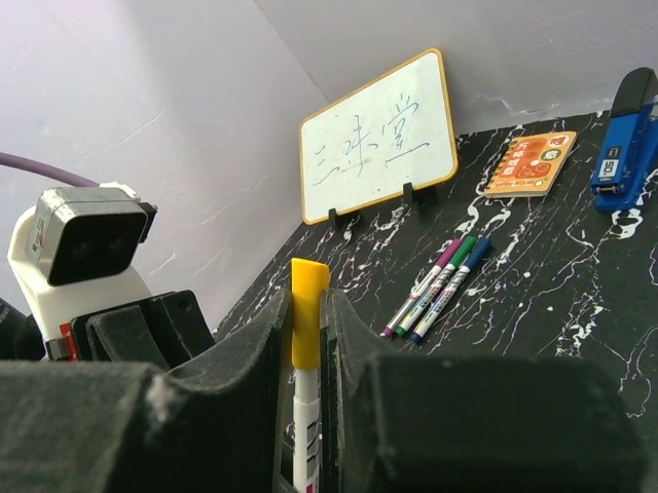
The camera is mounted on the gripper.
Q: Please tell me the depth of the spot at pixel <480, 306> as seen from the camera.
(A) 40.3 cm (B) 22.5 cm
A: A
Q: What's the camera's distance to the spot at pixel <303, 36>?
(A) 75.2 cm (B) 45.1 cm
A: A
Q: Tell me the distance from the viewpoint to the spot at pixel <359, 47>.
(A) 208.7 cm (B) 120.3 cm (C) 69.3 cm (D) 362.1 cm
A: C
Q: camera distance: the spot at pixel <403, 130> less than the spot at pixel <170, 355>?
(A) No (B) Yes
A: A
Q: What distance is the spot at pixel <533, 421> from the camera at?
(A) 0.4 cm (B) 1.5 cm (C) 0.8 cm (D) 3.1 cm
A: D
